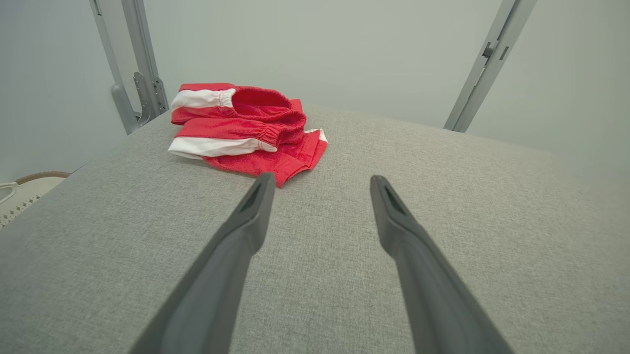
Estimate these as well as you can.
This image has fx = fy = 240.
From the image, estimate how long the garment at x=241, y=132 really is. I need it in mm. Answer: ~199 mm
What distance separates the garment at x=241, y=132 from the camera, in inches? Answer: ~9.7 in
